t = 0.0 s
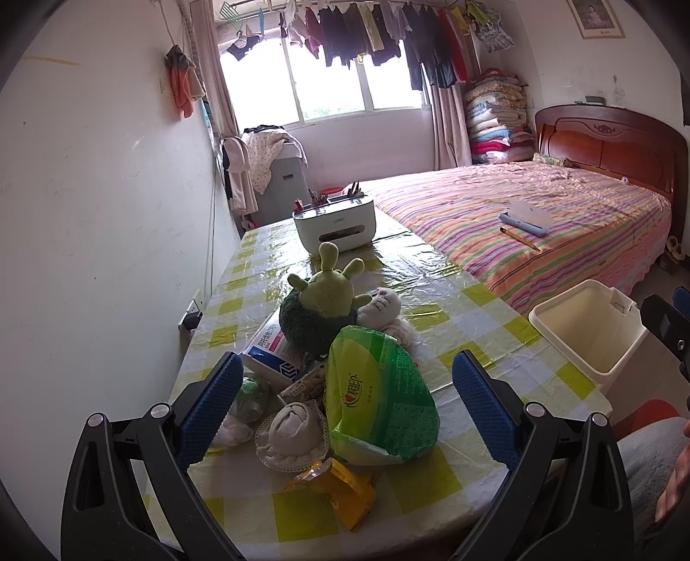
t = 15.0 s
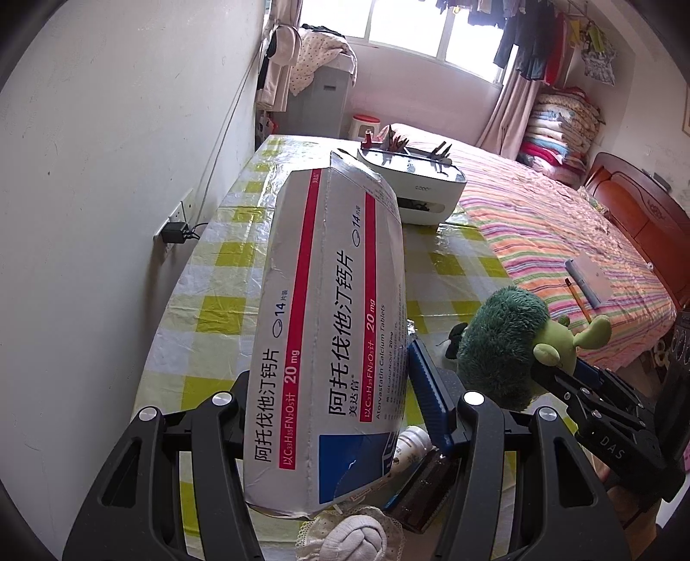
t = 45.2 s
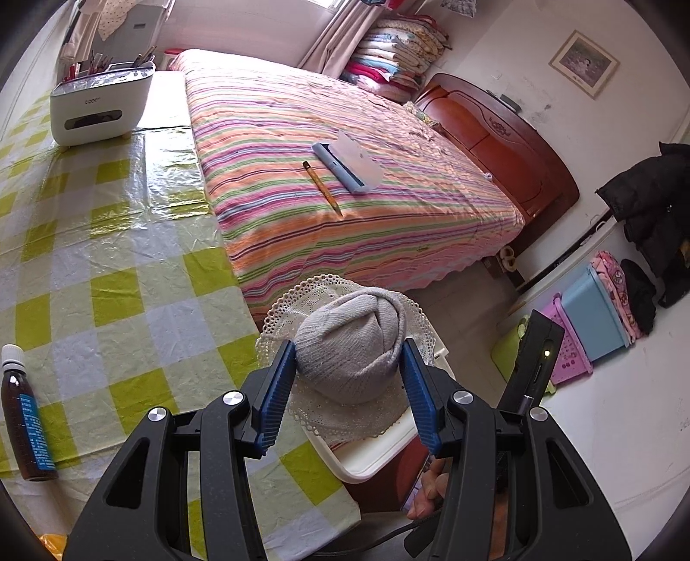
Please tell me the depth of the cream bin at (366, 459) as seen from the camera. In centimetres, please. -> 23.1
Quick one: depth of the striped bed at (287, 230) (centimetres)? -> 36.2
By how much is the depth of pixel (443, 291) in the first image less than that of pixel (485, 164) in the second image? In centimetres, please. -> 57.5
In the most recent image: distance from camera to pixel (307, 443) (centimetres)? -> 20.5
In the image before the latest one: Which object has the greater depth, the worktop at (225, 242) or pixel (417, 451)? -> worktop at (225, 242)
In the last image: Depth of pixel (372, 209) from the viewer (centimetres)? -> 48.7
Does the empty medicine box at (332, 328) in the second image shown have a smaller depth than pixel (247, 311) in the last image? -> yes
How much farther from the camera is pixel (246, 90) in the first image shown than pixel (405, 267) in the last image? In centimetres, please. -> 137.1
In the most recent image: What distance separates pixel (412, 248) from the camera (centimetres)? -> 66.3
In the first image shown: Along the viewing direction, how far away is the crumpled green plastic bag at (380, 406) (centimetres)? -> 21.7
